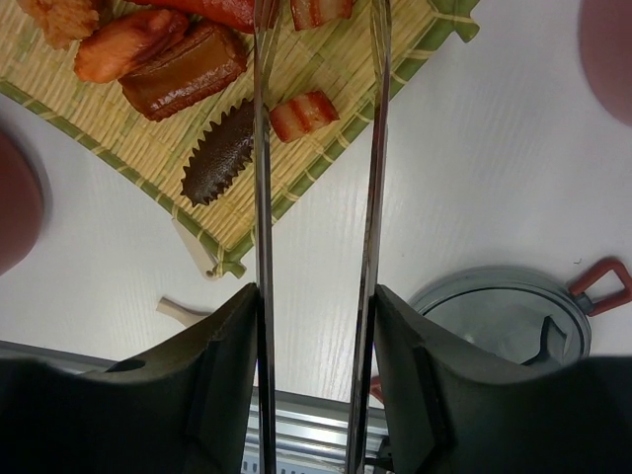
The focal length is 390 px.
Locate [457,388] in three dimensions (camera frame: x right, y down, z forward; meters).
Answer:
(0.021, 0.022, 0.058)

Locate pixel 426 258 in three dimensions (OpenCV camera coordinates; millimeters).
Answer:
(76, 12, 276)

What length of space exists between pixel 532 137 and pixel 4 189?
13.06 inches

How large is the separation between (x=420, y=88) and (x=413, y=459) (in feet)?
0.64

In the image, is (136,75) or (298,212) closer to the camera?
(136,75)

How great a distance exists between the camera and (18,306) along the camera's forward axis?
14.08 inches

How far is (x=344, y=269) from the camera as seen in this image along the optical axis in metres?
0.29

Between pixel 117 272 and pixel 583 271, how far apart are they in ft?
1.17

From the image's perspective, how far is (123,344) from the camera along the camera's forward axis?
0.36m

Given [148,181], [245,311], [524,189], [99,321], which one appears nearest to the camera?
[245,311]

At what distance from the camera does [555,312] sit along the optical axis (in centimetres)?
26.8

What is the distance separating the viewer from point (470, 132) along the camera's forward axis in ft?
0.75

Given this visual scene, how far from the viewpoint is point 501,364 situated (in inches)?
2.91

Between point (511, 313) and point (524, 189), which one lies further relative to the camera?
point (511, 313)

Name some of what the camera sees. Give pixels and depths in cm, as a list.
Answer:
- food (182,69): 21.1 cm

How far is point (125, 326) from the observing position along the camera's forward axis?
1.156 feet

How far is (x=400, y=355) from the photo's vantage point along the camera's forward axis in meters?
0.10

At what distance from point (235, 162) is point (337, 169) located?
6.5 centimetres
